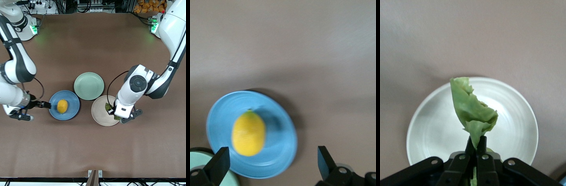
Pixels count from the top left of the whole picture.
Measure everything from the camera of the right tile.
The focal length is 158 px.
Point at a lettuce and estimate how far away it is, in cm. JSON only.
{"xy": [472, 111], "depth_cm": 14.1}
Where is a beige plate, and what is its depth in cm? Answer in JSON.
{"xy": [433, 125], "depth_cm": 23.3}
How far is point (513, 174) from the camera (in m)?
0.102
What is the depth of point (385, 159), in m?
0.240
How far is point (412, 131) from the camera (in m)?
0.217
